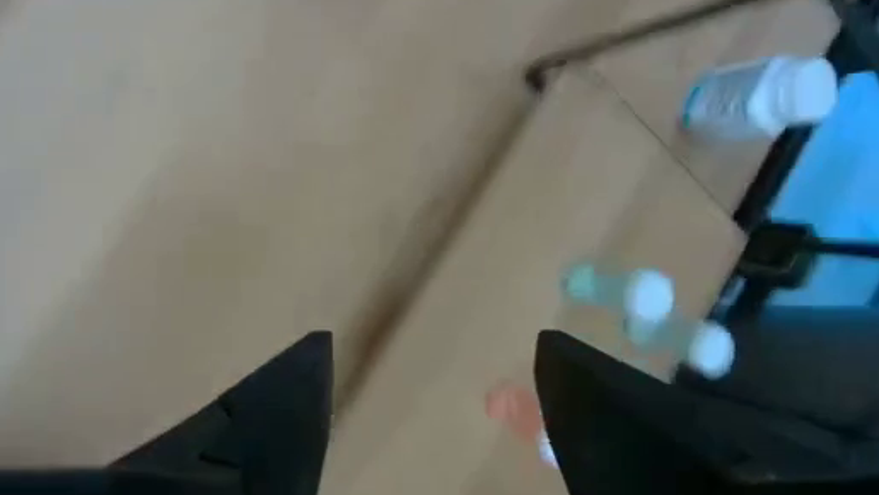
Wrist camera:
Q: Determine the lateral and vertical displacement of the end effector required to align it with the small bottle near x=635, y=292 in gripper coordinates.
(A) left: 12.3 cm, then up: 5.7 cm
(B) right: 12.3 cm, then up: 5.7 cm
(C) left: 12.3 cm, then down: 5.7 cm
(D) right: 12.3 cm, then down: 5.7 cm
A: D
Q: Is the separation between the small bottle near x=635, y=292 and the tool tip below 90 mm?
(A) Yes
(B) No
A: B
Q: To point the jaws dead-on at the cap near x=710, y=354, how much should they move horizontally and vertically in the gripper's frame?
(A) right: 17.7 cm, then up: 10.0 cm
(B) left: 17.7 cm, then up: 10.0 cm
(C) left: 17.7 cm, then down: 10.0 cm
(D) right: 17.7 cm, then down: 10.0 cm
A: D
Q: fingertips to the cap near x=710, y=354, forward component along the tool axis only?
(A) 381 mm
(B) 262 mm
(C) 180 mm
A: C
